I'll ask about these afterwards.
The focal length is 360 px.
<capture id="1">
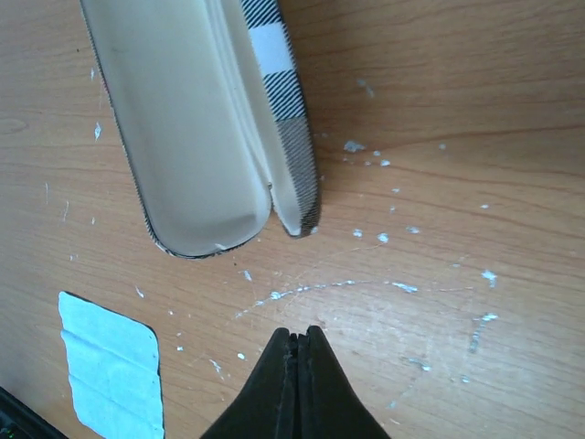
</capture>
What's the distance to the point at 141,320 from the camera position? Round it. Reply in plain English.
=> About 11 inches from the camera.
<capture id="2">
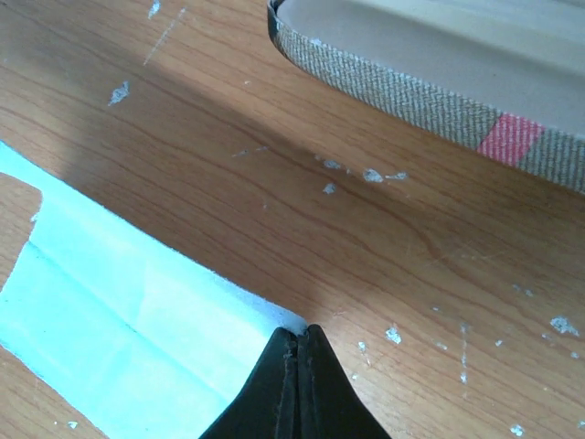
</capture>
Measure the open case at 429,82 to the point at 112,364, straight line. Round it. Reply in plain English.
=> I get 7 inches.
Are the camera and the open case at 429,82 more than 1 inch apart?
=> Yes.
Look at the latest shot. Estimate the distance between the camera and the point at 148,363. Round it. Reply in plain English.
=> The camera is 6 inches from the point at 148,363.
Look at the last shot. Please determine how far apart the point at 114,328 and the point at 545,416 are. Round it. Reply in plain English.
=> About 7 inches, straight-line.
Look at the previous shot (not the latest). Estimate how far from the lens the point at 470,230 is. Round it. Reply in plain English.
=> Roughly 6 inches.
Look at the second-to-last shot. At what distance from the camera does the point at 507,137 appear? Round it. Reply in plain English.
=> That's 5 inches.
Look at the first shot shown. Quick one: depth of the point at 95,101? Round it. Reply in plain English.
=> 10 inches from the camera.
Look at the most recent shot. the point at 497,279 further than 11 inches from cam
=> No.
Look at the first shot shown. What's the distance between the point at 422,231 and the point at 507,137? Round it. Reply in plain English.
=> It's about 2 inches.
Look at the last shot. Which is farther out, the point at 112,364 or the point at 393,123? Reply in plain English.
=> The point at 112,364 is more distant.
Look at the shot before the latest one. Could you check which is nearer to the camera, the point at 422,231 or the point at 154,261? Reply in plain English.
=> The point at 422,231.
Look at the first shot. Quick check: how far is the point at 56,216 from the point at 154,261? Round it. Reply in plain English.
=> Roughly 5 inches.
